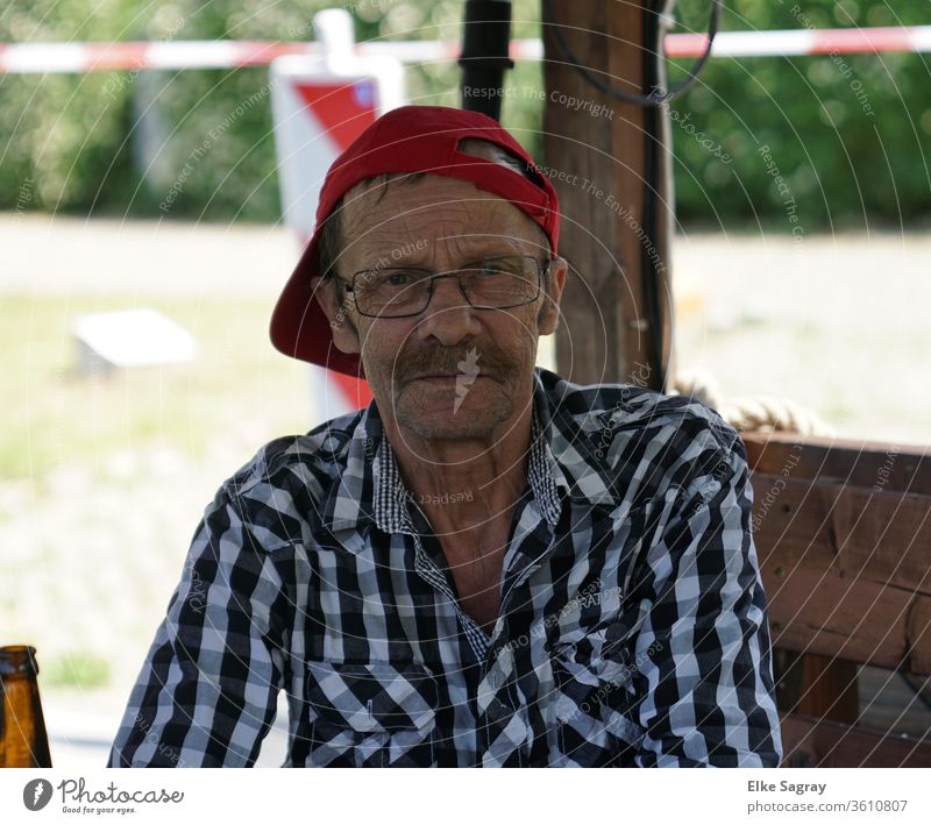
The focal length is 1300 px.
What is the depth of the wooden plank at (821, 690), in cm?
211.3
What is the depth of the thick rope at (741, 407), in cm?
241.2
